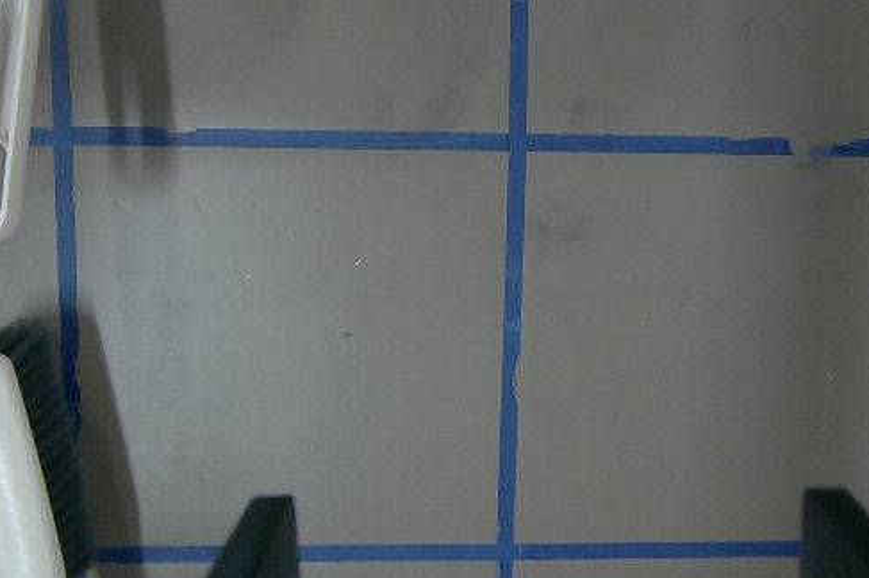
I'm aiming for the brush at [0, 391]: left or right from here?
left
Distance the end effector must still advance to draw even with the brush in meters? Just the number.
0.237
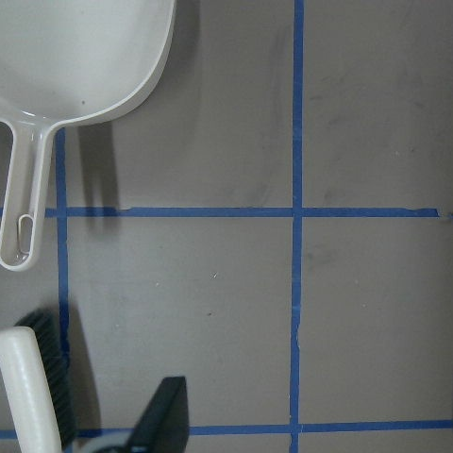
I'm aiming for the dustpan handle at [22, 226]: left or right from here?
left
Distance the end effector must still advance to draw even with the dustpan handle at [22, 226] in meters? Just the number.
0.224
